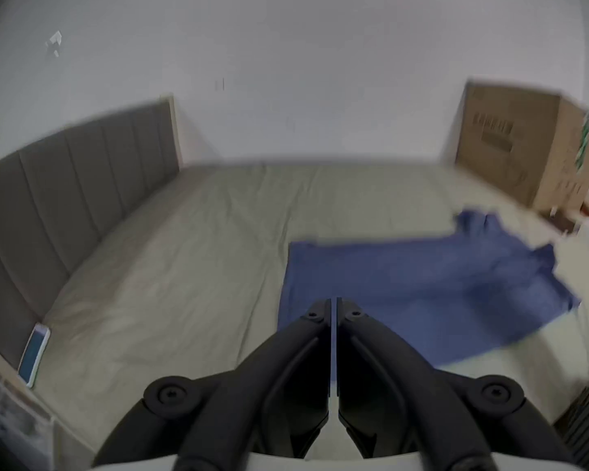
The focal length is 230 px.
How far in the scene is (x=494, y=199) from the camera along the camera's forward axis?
672 millimetres

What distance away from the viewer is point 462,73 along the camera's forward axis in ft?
2.538

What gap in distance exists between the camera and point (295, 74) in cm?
87.5

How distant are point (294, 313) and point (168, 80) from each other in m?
1.195

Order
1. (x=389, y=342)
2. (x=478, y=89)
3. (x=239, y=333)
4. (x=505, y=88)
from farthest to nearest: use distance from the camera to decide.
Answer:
(x=478, y=89) > (x=505, y=88) > (x=239, y=333) > (x=389, y=342)

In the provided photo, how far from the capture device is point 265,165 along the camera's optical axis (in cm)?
103.2

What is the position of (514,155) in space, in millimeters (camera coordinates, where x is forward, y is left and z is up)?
(608, -892, 304)

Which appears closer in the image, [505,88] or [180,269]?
[180,269]

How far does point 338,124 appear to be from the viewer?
1.002m

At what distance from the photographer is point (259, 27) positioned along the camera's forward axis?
74.8 cm

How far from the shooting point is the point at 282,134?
1042 millimetres

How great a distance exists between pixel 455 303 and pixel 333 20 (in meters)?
1.156

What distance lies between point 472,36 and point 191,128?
1576 mm

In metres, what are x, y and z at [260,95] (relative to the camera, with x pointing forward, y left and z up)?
(0.935, 0.180, 0.637)

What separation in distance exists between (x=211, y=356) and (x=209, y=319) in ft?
0.235

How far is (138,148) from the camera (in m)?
0.729

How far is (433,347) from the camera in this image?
28.8cm

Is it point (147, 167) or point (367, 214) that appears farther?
point (147, 167)

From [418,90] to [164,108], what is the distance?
122.8 centimetres

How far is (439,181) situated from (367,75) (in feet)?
1.942

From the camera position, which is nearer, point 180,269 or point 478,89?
point 180,269

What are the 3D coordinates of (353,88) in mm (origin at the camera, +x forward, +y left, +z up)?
(898, -254, 678)

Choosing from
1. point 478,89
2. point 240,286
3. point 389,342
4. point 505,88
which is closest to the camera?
point 389,342
